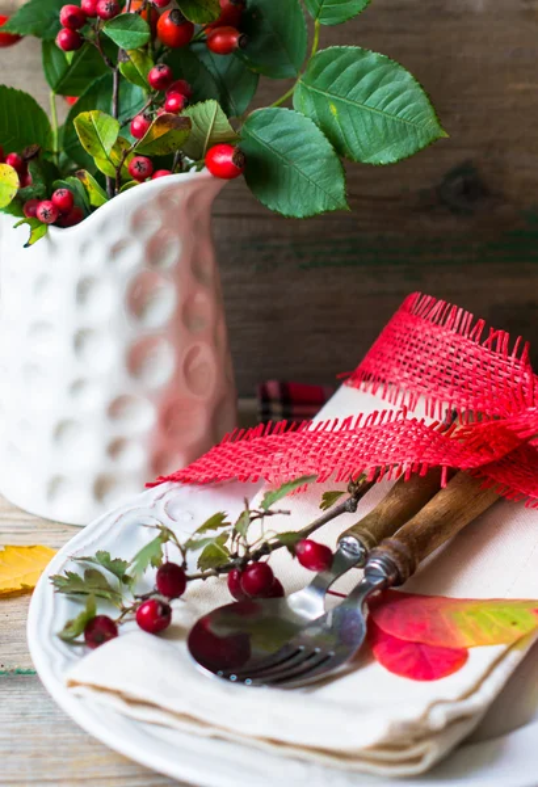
In the real world, the longest dimension of the berry branch on plate at x=211, y=563 is about 130 mm.
Of the fork at x=377, y=577 and the green leaf at x=366, y=105, the camera is farther from the green leaf.
The object referred to as the cluster of red berries at x=176, y=589 is roughly 95 mm long.
In reality, the wooden handle of fork at x=436, y=524 is 16 mm wide.
The real-world distance between the berry branch on plate at x=211, y=563 and the cluster of red berries at x=176, y=589 is approximately 20 mm.
Measured from the camera, the berry branch on plate at x=211, y=563 is 504 mm away.
